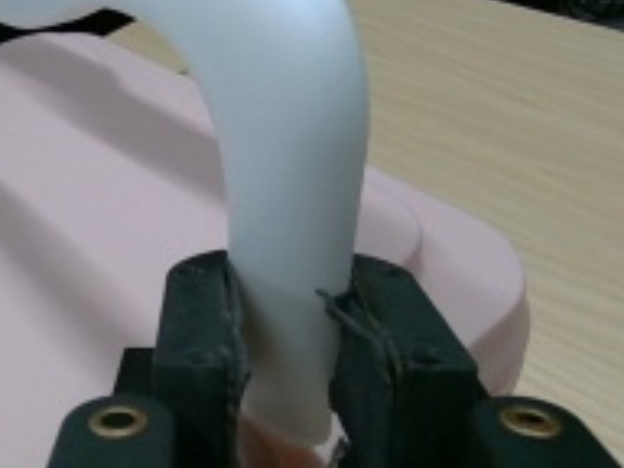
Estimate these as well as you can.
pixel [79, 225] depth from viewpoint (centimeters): 14.6
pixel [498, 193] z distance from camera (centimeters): 40.8
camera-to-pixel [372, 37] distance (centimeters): 55.2
